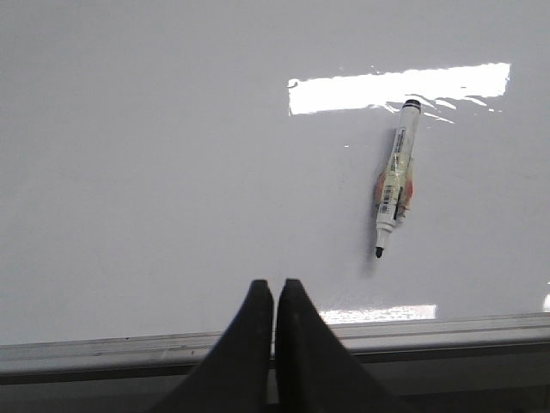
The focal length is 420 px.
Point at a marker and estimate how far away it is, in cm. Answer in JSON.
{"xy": [394, 182], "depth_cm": 33.3}
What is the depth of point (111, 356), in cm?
29.9
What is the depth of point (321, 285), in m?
0.326
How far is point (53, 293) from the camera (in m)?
0.316
